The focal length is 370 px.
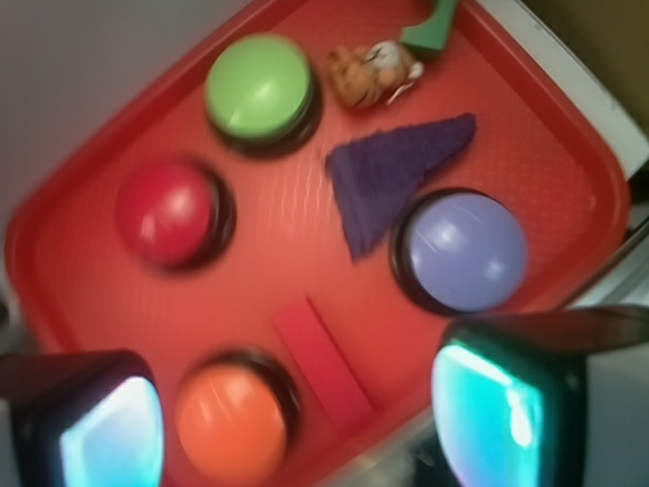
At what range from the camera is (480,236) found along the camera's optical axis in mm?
230

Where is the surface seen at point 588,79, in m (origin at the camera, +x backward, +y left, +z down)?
(-0.276, -0.204, -0.126)

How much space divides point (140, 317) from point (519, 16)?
38.1 cm

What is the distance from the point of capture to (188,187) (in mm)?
249

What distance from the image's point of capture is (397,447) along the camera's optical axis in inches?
9.77

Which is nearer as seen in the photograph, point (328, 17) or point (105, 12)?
point (105, 12)

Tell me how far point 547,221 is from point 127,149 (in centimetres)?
32.6

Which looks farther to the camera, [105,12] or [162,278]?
[162,278]

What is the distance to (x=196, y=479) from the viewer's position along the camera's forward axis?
0.260 m

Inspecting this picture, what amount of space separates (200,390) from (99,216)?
16.4 cm

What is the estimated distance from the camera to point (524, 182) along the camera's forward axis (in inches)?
10.47

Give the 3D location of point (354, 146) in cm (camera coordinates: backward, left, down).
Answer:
(-25.6, -2.1, -6.7)

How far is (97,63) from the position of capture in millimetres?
241

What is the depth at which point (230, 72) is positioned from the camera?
0.814ft

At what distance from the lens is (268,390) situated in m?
0.235

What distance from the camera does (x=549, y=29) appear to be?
0.282 meters

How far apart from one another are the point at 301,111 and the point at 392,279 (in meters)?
0.133

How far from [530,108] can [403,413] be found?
23.7 centimetres

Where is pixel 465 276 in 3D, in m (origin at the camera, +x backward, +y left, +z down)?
(-0.231, -0.087, 0.020)

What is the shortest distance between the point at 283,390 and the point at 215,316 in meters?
0.074
